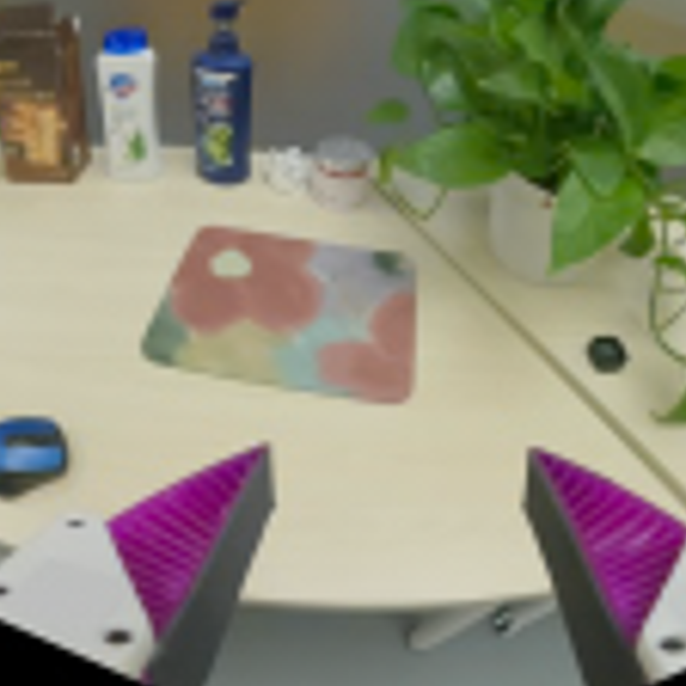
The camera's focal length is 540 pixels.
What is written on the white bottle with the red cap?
The white bottle's cap is blue, not red, and its label is too blurry to read.
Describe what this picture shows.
A gripper with two magenta-lined fingers reaches over a pale wooden desk holding a colourful patterned mat, a few bottles and jars, a blue and black object and a leafy potted plant.
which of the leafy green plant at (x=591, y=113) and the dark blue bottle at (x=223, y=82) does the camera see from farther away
the dark blue bottle
